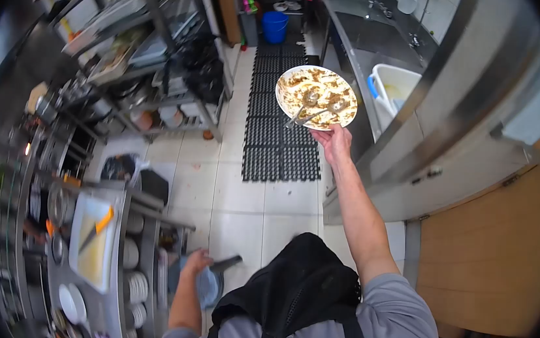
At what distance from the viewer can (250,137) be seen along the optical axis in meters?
1.694

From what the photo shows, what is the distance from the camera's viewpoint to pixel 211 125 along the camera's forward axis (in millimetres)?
1532

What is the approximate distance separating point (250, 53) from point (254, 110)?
92.7 cm

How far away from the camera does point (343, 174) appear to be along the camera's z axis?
462 mm

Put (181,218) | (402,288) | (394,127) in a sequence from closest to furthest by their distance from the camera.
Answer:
(402,288)
(394,127)
(181,218)

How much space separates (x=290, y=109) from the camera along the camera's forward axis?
0.580 m

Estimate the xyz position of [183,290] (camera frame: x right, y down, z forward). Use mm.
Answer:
(-242, 342, 451)

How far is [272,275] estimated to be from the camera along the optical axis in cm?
30.2

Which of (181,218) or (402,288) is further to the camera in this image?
(181,218)

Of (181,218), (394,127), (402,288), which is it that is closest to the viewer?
(402,288)

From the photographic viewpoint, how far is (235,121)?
5.818ft

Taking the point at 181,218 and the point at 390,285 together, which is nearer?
the point at 390,285

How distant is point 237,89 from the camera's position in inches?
76.31

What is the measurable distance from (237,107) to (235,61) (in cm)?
73.0

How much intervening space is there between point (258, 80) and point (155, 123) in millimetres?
1099

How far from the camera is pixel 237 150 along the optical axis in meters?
1.649

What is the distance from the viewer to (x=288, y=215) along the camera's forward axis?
1445 millimetres

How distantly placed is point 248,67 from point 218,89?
43.60 inches

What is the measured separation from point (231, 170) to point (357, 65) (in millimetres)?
1196

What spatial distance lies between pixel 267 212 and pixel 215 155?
0.653 m

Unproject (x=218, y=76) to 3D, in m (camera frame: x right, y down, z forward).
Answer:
(-0.301, -0.539, 1.056)

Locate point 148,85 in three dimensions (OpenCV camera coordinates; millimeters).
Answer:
(-914, -631, 1217)
